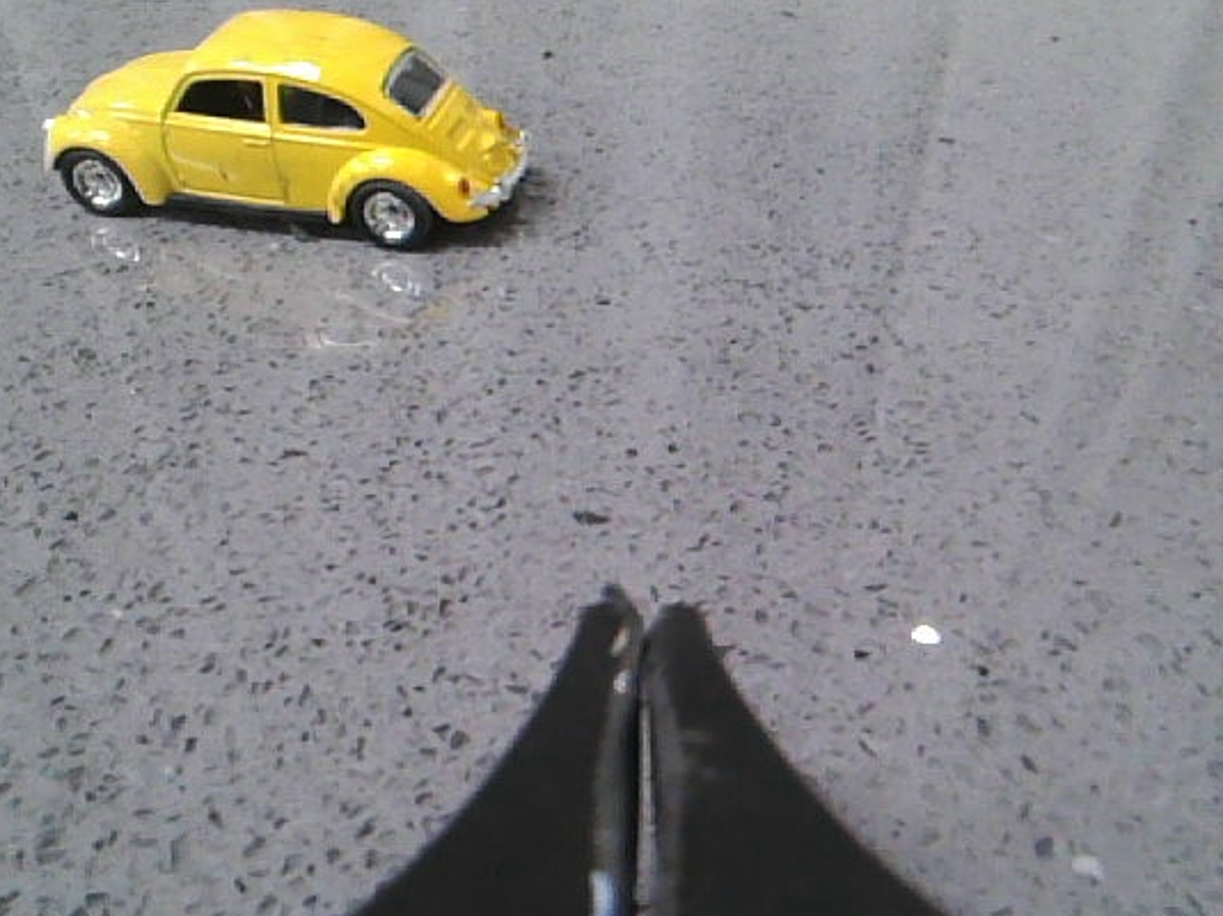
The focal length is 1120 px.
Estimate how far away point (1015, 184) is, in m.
0.297
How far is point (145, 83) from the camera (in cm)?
25.5
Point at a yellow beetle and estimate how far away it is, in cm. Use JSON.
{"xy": [319, 113], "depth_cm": 24.6}
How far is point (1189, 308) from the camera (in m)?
0.252
